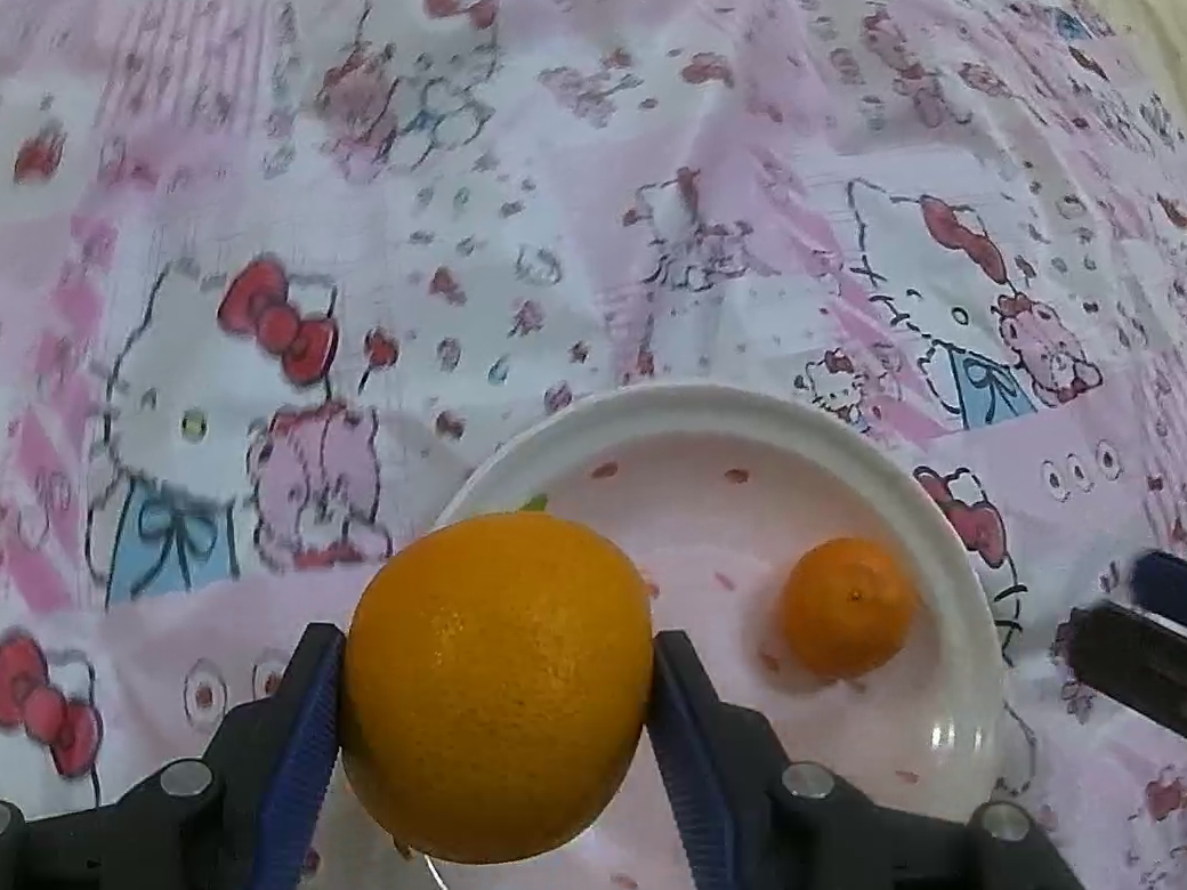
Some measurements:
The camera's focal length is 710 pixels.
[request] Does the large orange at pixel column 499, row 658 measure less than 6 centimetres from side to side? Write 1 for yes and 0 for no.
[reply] 1
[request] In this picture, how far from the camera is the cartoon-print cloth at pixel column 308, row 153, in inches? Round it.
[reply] about 11 inches
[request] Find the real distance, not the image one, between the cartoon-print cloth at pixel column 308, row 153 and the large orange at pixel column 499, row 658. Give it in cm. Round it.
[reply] about 27 centimetres
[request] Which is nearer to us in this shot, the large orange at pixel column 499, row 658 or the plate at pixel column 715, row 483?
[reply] the large orange
